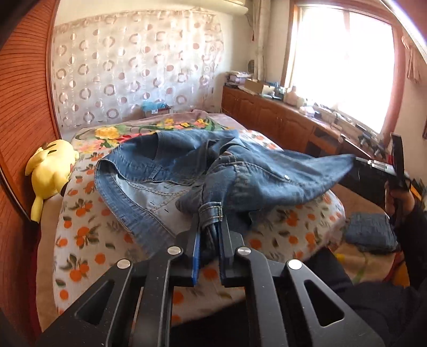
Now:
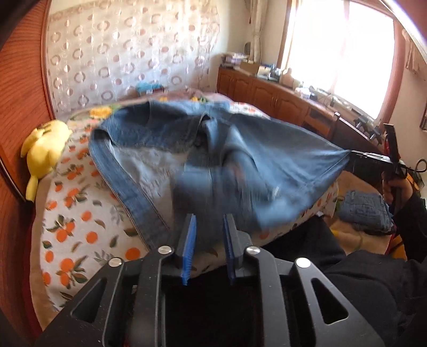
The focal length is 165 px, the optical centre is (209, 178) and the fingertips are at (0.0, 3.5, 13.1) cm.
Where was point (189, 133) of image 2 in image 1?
[198, 166]
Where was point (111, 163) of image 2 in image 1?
[118, 195]
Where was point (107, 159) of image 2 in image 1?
[113, 191]
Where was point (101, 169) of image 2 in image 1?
[107, 200]
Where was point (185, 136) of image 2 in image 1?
[194, 169]
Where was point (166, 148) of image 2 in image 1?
[176, 181]
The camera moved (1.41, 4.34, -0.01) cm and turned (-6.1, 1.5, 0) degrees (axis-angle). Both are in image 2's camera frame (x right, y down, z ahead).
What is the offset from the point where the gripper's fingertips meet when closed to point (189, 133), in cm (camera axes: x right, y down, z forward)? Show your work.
In image 1: (198, 166)
Lens distortion: too large to triangulate
Estimated depth ~ 34.8 cm
Right of the camera ~ -4.4 cm
Down from the camera ~ -9.9 cm
Offset = (right, down, depth) - fingertips = (-4.4, -9.9, 34.8) - (0.0, 3.5, 13.1) = (-4.4, -13.4, 21.7) cm
Would the fingertips close on that exact spot? no
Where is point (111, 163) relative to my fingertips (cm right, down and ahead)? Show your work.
In image 1: (118, 195)
Lens distortion: too large to triangulate
Estimated depth ~ 27.1 cm
Right of the camera ~ -18.5 cm
Down from the camera ~ -2.9 cm
Offset = (right, down, depth) - fingertips = (-18.5, -2.9, 27.1) - (0.0, 3.5, 13.1) = (-18.5, -6.4, 14.0) cm
Would the fingertips close on that exact spot? no
